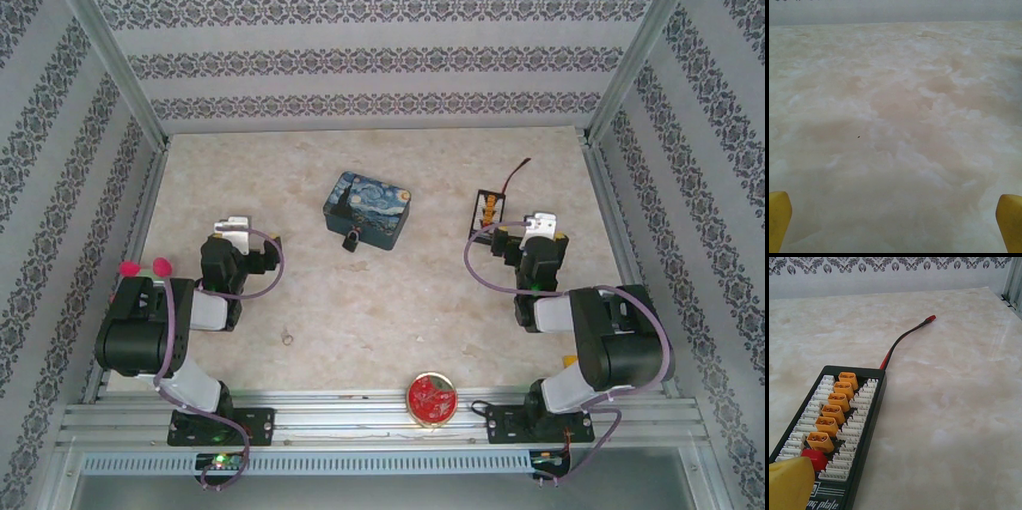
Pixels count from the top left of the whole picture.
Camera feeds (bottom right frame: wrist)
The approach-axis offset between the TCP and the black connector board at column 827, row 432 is 8 centimeters.
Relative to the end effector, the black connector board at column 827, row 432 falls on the left.
